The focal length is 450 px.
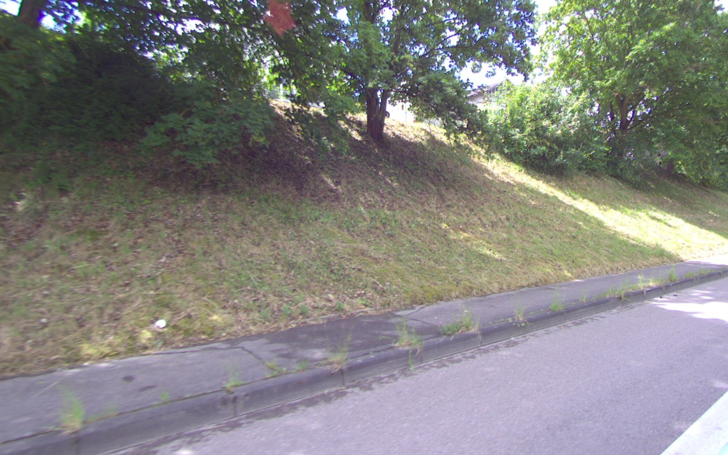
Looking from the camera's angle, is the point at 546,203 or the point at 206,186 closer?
the point at 206,186

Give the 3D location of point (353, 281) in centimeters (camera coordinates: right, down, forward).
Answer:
(-14, 78, 685)

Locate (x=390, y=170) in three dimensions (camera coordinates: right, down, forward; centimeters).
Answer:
(78, -160, 1322)

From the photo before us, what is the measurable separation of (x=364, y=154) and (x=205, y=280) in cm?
891

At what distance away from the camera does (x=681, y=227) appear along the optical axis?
1845cm

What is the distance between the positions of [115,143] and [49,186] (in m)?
2.15

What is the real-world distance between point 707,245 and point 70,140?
19.7 m

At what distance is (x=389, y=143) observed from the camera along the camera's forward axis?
1519cm

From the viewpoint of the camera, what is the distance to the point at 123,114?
9.83m

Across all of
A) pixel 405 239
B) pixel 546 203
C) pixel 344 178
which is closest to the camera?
pixel 405 239

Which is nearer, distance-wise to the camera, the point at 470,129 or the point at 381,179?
the point at 381,179

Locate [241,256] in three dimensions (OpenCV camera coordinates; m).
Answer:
(-1.80, 0.41, 6.76)

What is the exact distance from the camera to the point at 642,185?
2432 centimetres

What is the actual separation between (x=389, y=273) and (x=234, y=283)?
251 centimetres

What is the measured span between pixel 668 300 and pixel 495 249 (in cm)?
336

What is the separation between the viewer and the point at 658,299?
27.1ft

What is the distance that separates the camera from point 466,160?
1698cm

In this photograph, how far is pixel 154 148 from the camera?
925 centimetres

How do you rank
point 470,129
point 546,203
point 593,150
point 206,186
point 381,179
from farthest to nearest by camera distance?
point 593,150 → point 546,203 → point 470,129 → point 381,179 → point 206,186

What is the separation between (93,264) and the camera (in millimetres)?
5548

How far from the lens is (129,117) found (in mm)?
9656

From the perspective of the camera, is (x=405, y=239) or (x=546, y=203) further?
(x=546, y=203)

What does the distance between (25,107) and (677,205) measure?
2734cm
